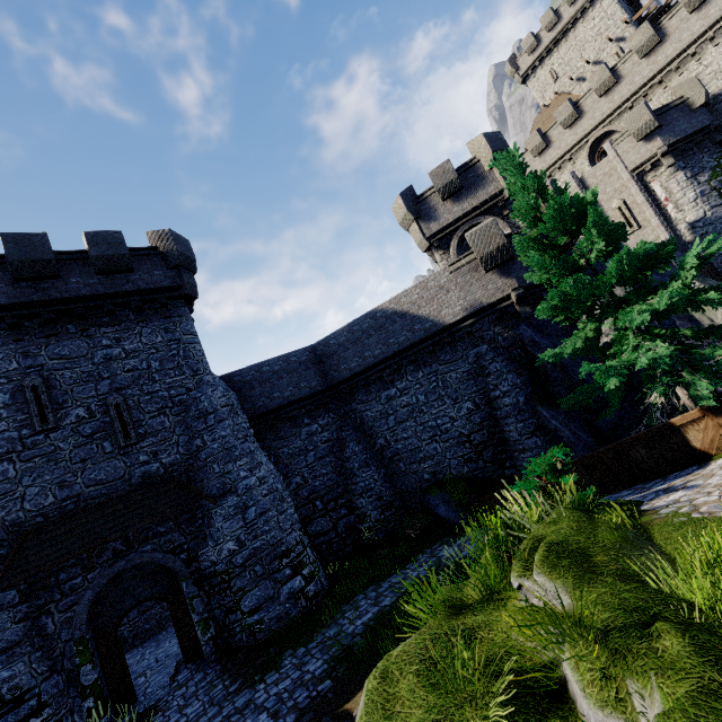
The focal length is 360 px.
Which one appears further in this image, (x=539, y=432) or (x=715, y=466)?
(x=539, y=432)

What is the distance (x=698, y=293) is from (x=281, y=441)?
16.8 m

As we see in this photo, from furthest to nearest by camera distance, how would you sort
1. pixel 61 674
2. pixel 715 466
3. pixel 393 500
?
pixel 393 500
pixel 61 674
pixel 715 466

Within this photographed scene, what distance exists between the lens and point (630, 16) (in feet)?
118

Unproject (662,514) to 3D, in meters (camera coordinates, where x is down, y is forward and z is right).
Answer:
(2.24, 5.26, 4.40)

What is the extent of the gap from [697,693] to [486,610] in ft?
7.61

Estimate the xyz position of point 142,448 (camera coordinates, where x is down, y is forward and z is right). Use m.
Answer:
(3.36, 13.86, -8.38)

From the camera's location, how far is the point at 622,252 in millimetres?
8984

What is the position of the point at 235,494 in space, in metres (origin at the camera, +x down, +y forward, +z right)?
(5.22, 14.11, -4.92)

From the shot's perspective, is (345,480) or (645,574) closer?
(645,574)

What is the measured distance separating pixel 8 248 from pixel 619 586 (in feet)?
63.4

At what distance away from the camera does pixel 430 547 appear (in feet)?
46.1

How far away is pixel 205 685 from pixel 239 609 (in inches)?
83.9

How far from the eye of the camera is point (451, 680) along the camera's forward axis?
3.58 metres

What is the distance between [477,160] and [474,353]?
11289mm

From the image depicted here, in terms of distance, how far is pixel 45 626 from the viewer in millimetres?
10969

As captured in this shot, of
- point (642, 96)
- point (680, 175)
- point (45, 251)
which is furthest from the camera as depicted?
point (642, 96)

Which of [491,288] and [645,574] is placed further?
[491,288]

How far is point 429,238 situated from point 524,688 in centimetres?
2098

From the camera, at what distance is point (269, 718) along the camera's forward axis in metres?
8.30

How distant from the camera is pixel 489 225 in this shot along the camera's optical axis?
50.8ft

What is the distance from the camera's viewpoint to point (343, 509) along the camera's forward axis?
60.7ft

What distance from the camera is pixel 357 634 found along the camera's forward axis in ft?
33.7
